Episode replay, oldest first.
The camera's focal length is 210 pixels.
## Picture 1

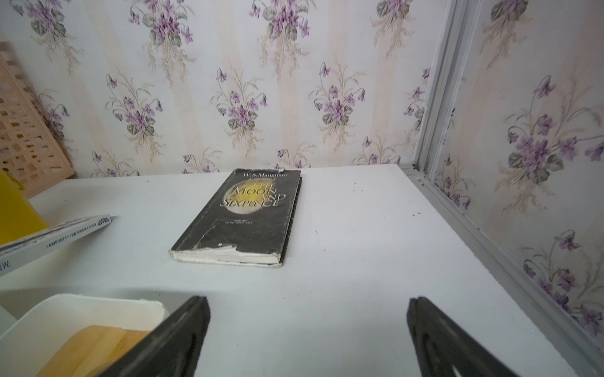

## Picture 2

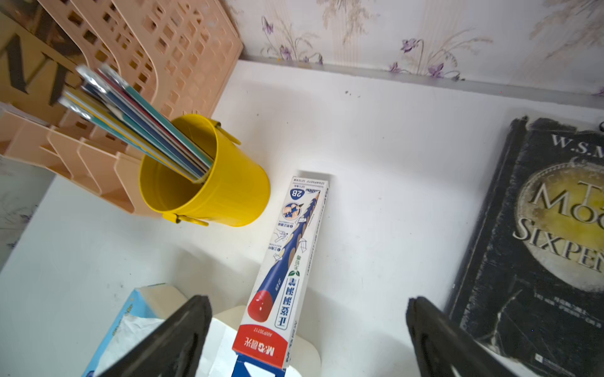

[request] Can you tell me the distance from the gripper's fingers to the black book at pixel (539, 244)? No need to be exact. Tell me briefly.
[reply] Around 24 cm to the black book at pixel (539, 244).
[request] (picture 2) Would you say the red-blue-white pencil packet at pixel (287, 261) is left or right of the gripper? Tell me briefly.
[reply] Easy: left.
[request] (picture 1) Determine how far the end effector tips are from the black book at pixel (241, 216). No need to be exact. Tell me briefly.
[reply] Around 26 cm, I'd say.
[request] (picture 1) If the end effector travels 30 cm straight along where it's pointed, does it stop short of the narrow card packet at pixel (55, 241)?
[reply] Nope.
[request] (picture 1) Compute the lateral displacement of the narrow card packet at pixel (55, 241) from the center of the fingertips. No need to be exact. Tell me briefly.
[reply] Best guess: 32 cm left.
